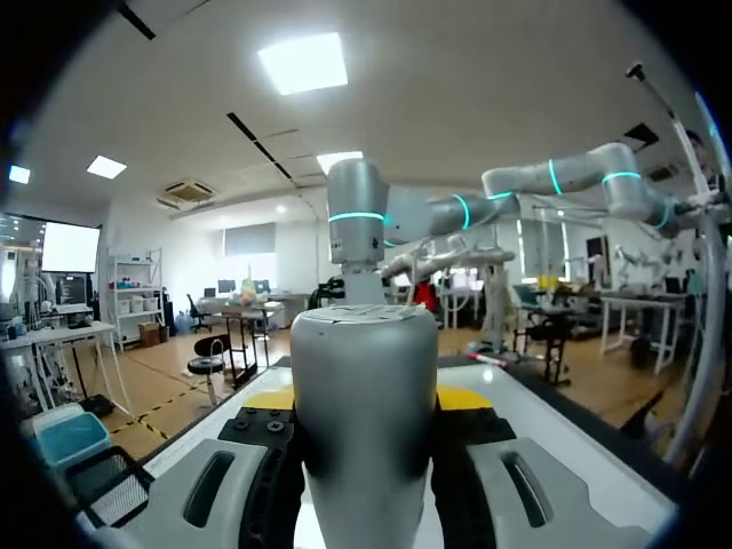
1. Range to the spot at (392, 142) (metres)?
The spot at (392, 142) sits about 2.571m away.
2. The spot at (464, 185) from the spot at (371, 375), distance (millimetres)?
The distance is about 4383mm.
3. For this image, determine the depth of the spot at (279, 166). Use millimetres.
About 2939mm from the camera.
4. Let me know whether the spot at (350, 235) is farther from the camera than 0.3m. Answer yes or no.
yes
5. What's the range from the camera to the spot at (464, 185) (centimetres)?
Its depth is about 375.9cm.
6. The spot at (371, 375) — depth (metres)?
Looks like 0.065m.
